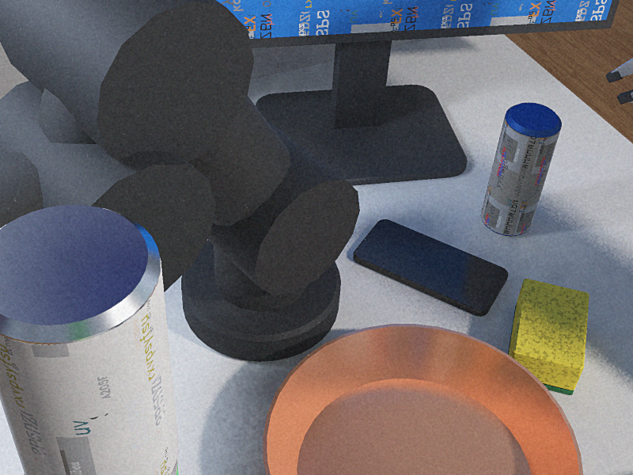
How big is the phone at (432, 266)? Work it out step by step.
Physical size ≈ 14.1 cm
Edge pixels: (365, 237), (497, 295)
Size in the image = √((497 - 365)² + (295 - 237)²) = 144 px
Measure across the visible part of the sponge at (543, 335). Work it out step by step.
Physical size ≈ 6.2 cm
Edge pixels: (511, 331), (584, 342)
Size in the image = √((584 - 511)² + (342 - 331)²) = 74 px
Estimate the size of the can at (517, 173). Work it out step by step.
Physical size ≈ 13.8 cm
Edge pixels: (500, 234), (538, 104)
Size in the image = √((538 - 500)² + (234 - 104)²) = 135 px
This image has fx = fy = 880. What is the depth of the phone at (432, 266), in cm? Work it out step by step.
Distance = focal length · physical size / size in the image = 880 · 14.1 / 144 = 86.2 cm
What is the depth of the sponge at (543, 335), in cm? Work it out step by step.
Distance = focal length · physical size / size in the image = 880 · 6.2 / 74 = 73.7 cm
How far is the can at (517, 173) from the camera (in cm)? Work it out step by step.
Distance = focal length · physical size / size in the image = 880 · 13.8 / 135 = 90.0 cm
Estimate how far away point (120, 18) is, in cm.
47.3
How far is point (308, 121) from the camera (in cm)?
100.4
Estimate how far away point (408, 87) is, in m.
1.065
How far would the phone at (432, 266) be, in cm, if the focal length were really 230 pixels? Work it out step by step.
Distance = focal length · physical size / size in the image = 230 · 14.1 / 144 = 22.5 cm
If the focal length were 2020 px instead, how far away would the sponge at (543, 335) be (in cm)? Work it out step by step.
Distance = focal length · physical size / size in the image = 2020 · 6.2 / 74 = 169.2 cm
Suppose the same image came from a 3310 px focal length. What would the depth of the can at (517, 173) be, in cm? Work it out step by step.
Distance = focal length · physical size / size in the image = 3310 · 13.8 / 135 = 338.4 cm
